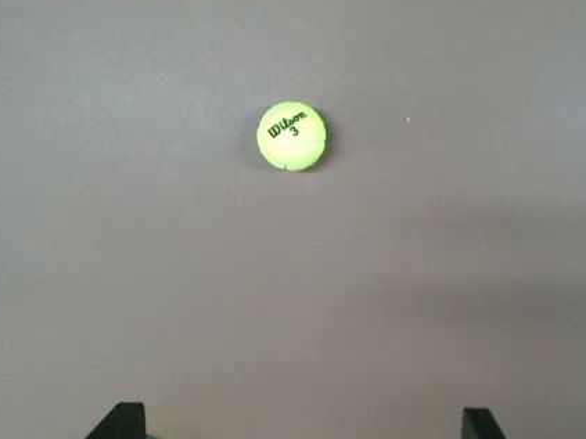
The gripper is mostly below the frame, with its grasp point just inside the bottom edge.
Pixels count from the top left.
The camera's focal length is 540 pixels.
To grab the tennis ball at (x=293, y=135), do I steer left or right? Pretty sure it's left.
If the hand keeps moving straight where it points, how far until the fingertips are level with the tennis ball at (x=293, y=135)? That'd be 36.6 centimetres.
